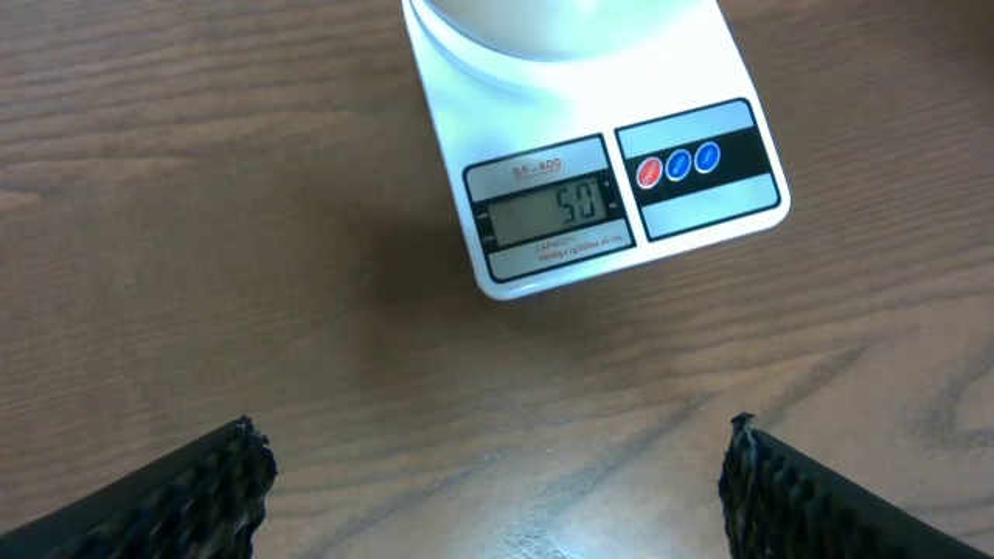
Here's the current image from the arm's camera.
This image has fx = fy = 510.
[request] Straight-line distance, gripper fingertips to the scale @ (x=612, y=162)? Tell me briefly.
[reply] Estimated at 16.9 cm.
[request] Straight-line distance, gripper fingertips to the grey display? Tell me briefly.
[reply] Estimated at 15.1 cm.
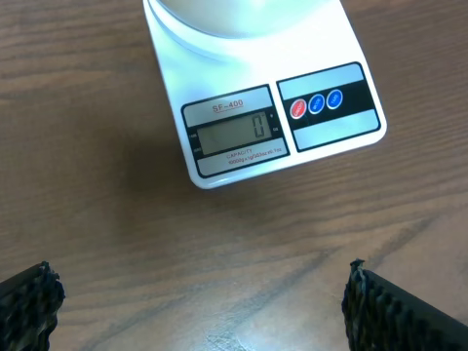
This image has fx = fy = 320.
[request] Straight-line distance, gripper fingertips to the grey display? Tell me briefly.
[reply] Estimated at 15.0 cm.
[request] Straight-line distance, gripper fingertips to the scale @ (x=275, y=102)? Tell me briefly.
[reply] Estimated at 16.9 cm.
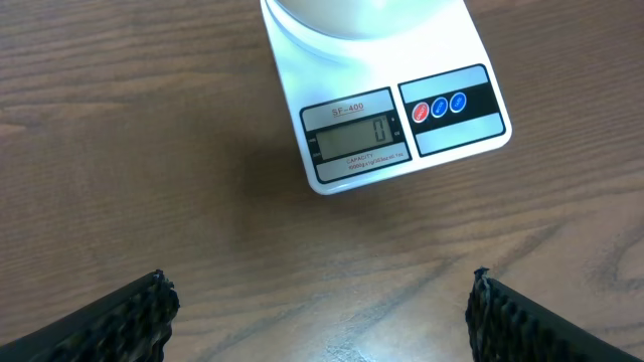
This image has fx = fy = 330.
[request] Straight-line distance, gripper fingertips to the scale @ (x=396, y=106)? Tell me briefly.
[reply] Estimated at 16.9 cm.
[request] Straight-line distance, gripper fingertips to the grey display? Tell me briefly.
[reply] Estimated at 15.1 cm.
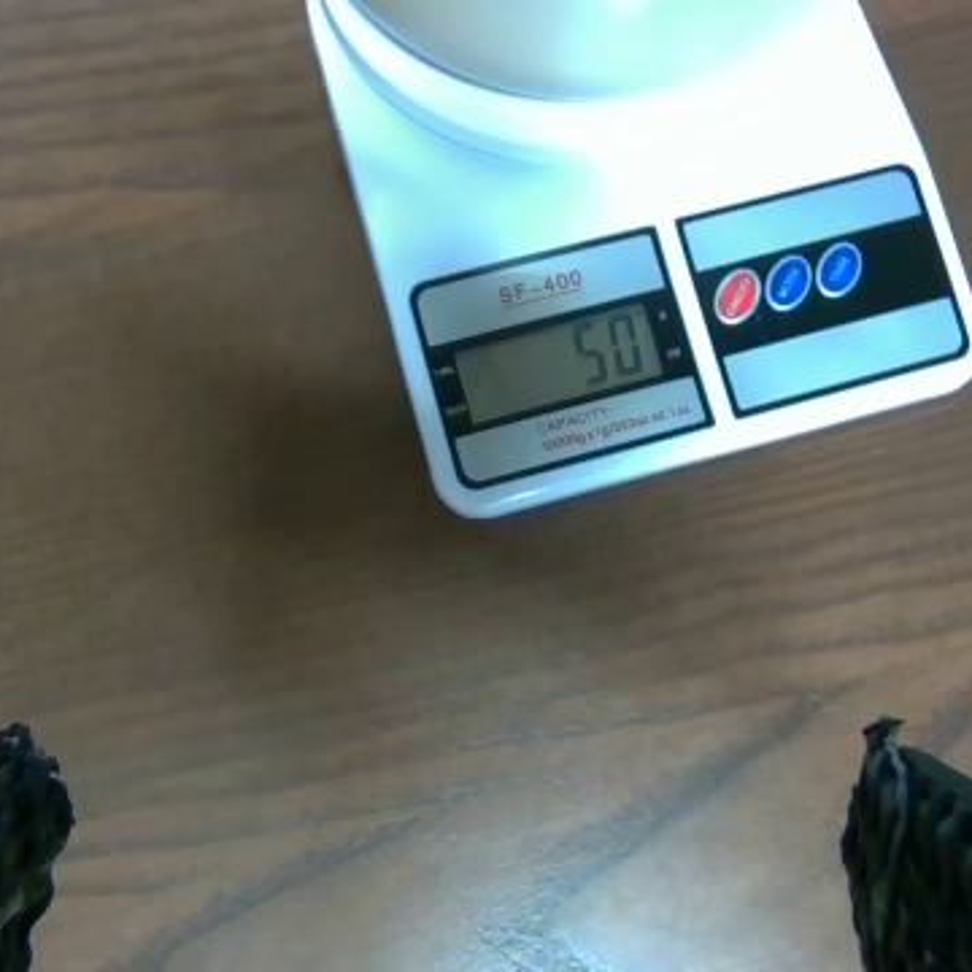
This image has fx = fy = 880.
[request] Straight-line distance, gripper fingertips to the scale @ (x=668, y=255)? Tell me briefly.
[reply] Estimated at 17.3 cm.
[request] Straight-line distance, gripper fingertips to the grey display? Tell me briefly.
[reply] Estimated at 15.1 cm.
